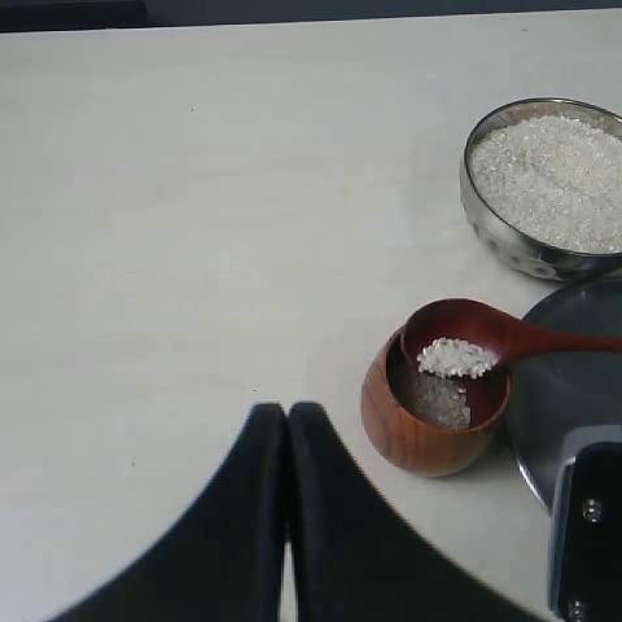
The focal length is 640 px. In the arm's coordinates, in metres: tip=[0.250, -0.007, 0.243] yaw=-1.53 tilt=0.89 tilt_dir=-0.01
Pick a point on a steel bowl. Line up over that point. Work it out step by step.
Steel bowl: pixel (515, 250)
Spot straight below the gripper: (250, 586)
Gap right in the picture ≈ 0.163 m
Gap up in the picture ≈ 0.191 m
Picture right, in the arm's axes = (cos(yaw), sin(yaw)) = (cos(-1.53), sin(-1.53)) = (0.041, -0.999)
Picture up, in the arm's axes = (-sin(yaw), cos(yaw)) = (0.999, 0.041)
Move = gap right * picture right + gap up * picture up = 0.163 * (0.041, -0.999) + 0.191 * (0.999, 0.041) = (0.197, -0.155) m
New position = tip + move = (0.250, -0.007) + (0.197, -0.155) = (0.447, -0.162) m
Distance to move = sqrt(0.197^2 + (-0.155)^2) = 0.251 m
Lined up already (within 0.02 m)? 0.251 >= 0.02, so no
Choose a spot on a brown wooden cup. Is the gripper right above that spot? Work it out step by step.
Brown wooden cup: pixel (424, 442)
Spot straight below the gripper: (250, 586)
Gap right in the picture ≈ 0.085 m
Gap up in the picture ≈ 0.060 m
Picture right, in the arm's axes = (cos(yaw), sin(yaw)) = (cos(-1.53), sin(-1.53)) = (0.041, -0.999)
Picture up, in the arm's axes = (-sin(yaw), cos(yaw)) = (0.999, 0.041)
Move = gap right * picture right + gap up * picture up = 0.085 * (0.041, -0.999) + 0.060 * (0.999, 0.041) = (0.063, -0.082) m
New position = tip + move = (0.250, -0.007) + (0.063, -0.082) = (0.313, -0.089) m
Distance to move = sqrt(0.063^2 + (-0.082)^2) = 0.103 m
Lined up (within 0.02 m)? 0.103 >= 0.02, so no
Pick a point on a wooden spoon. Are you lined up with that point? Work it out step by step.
Wooden spoon: pixel (541, 342)
Spot straight below the gripper: (250, 586)
Gap right in the picture ≈ 0.141 m
Gap up in the picture ≈ 0.103 m
Picture right, in the arm's axes = (cos(yaw), sin(yaw)) = (cos(-1.53), sin(-1.53)) = (0.041, -0.999)
Picture up, in the arm's axes = (-sin(yaw), cos(yaw)) = (0.999, 0.041)
Move = gap right * picture right + gap up * picture up = 0.141 * (0.041, -0.999) + 0.103 * (0.999, 0.041) = (0.109, -0.137) m
New position = tip + move = (0.250, -0.007) + (0.109, -0.137) = (0.359, -0.144) m
Distance to move = sqrt(0.109^2 + (-0.137)^2) = 0.175 m
Lined up (within 0.02 m)? 0.175 >= 0.02, so no
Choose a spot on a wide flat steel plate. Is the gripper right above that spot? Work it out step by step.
Wide flat steel plate: pixel (605, 403)
Spot straight below the gripper: (250, 586)
Gap right in the picture ≈ 0.217 m
Gap up in the picture ≈ 0.103 m
Picture right, in the arm's axes = (cos(yaw), sin(yaw)) = (cos(-1.53), sin(-1.53)) = (0.041, -0.999)
Picture up, in the arm's axes = (-sin(yaw), cos(yaw)) = (0.999, 0.041)
Move = gap right * picture right + gap up * picture up = 0.217 * (0.041, -0.999) + 0.103 * (0.999, 0.041) = (0.112, -0.213) m
New position = tip + move = (0.250, -0.007) + (0.112, -0.213) = (0.362, -0.220) m
Distance to move = sqrt(0.112^2 + (-0.213)^2) = 0.241 m
Lined up (within 0.02 m)? 0.241 >= 0.02, so no
